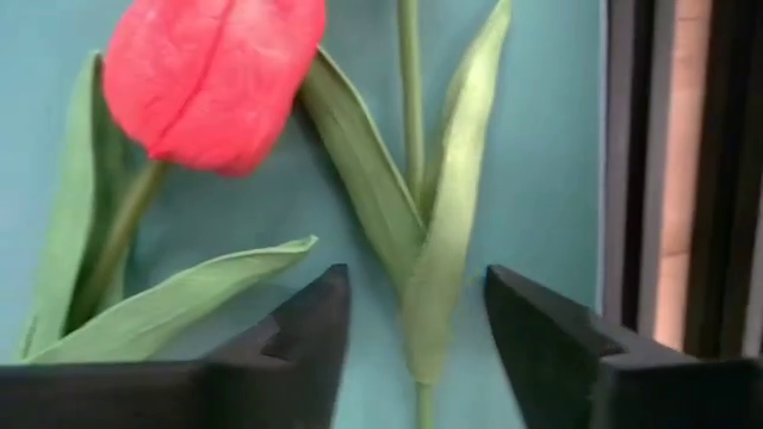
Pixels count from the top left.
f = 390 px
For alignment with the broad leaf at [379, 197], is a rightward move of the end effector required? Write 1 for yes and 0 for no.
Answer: 0
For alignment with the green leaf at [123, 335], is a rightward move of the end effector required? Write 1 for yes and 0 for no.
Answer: 0
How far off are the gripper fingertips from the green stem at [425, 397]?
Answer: 40 millimetres.
